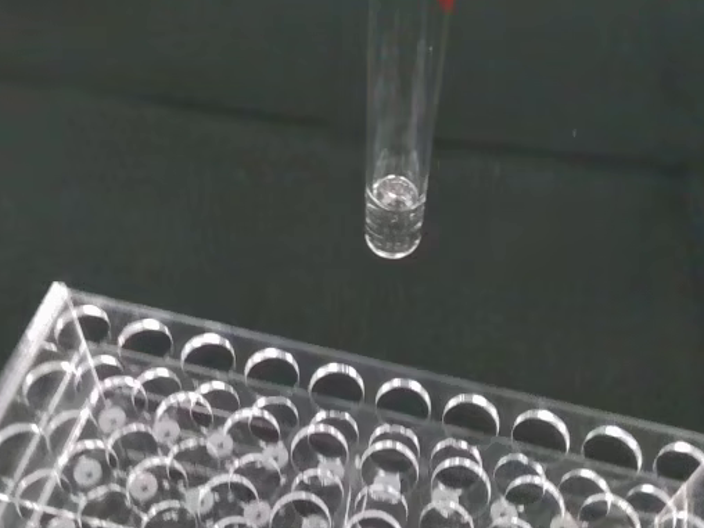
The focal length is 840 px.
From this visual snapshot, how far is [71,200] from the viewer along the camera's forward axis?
43.8 cm

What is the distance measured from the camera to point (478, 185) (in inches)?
18.13

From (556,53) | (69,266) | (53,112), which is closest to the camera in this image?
(69,266)

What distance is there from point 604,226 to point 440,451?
16.6cm

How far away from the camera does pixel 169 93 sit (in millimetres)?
492

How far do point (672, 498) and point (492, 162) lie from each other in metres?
0.204

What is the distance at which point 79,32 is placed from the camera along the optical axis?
0.522 metres

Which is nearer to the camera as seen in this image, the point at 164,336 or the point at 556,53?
the point at 164,336

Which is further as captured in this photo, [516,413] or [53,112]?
[53,112]

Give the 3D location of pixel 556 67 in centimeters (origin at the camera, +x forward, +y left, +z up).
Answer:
(52.7, -12.6, 12.2)

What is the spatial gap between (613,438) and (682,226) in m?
0.140

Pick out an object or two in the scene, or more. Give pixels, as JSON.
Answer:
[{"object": "glass test tube", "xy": [401, 135]}]

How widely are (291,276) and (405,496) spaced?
0.124 meters

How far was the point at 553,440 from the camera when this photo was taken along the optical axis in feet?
1.190

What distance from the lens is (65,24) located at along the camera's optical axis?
1.725 feet

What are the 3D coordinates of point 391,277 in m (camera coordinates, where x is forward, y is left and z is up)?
(0.418, -0.020, -0.007)

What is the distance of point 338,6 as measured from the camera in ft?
1.814

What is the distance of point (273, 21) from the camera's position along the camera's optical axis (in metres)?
0.540
